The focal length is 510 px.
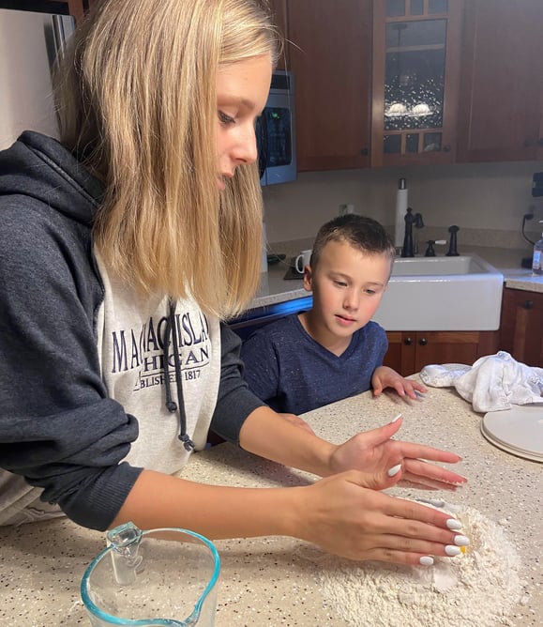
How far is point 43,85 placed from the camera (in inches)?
58.2

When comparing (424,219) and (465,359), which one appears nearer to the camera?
(465,359)

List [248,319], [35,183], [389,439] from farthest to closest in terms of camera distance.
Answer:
[248,319] → [389,439] → [35,183]

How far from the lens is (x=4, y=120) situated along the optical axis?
1416 mm

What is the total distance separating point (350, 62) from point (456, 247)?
3.36 ft

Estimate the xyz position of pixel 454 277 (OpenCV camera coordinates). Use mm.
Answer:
(739, -146, 2080)

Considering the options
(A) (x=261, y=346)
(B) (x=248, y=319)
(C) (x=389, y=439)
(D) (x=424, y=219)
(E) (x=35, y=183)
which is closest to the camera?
(E) (x=35, y=183)

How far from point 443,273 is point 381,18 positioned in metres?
1.17

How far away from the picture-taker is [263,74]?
25.0 inches

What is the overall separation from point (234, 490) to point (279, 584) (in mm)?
107

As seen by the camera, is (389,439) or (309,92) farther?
(309,92)

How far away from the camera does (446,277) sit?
2.09 meters

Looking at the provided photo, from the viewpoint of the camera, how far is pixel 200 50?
56 centimetres

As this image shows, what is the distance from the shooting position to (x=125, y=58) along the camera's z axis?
55 cm

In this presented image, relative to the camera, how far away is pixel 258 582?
1.79 feet

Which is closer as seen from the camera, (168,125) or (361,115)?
(168,125)

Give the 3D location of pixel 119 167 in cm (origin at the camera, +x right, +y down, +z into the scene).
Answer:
(-17, -16, 56)

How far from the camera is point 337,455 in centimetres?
71

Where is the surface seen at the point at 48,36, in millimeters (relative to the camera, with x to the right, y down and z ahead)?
(-632, -785, 1457)

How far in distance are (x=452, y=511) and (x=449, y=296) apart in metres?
1.56

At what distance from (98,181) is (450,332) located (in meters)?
1.83

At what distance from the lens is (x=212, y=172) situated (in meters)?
0.61

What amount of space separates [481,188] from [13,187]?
8.42ft
